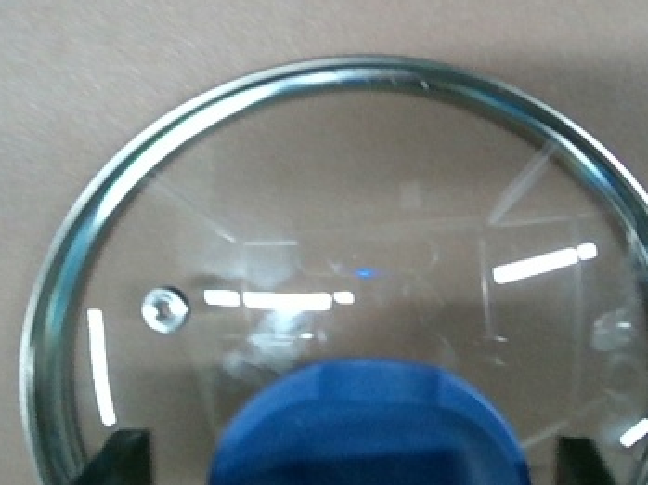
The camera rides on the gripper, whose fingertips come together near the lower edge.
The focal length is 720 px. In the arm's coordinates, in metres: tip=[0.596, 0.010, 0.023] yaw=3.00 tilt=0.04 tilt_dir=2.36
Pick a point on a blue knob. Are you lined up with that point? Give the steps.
Blue knob: at (370, 480)
Going straight down, the gripper lands at: (354, 481)
Error right in the picture ≈ 0.005 m
Error up in the picture ≈ 0.017 m
Picture right, in the arm's axes = (cos(yaw), sin(yaw)) = (cos(3.00), sin(3.00)) = (-0.990, 0.141)
Picture up, in the arm's axes = (-sin(yaw), cos(yaw)) = (-0.141, -0.990)
Move = error right × picture right + error up × picture up = 0.005 × (-0.990, 0.141) + 0.017 × (-0.141, -0.990) = (-0.007, -0.016) m
New position = tip + move = (0.596, 0.010) + (-0.007, -0.016) = (0.589, -0.006) m
Distance to move = √((-0.007)² + (-0.016)²) = 0.017 m
Lined up (within 0.02 m)? 0.017 < 0.02, so yes
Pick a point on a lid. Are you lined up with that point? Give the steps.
Lid: at (342, 209)
Going straight down, the gripper lands at: (354, 481)
Error right in the picture ≈ -0.002 m
Error up in the picture ≈ 0.060 m
Picture right, in the arm's axes = (cos(yaw), sin(yaw)) = (cos(3.00), sin(3.00)) = (-0.990, 0.141)
Picture up, in the arm's axes = (-sin(yaw), cos(yaw)) = (-0.141, -0.990)
Move = error right × picture right + error up × picture up = -0.002 × (-0.990, 0.141) + 0.060 × (-0.141, -0.990) = (-0.006, -0.060) m
New position = tip + move = (0.596, 0.010) + (-0.006, -0.060) = (0.590, -0.050) m
Distance to move = √((-0.006)² + (-0.060)²) = 0.060 m
Lined up (within 0.02 m)? 0.060 ≥ 0.02, so no
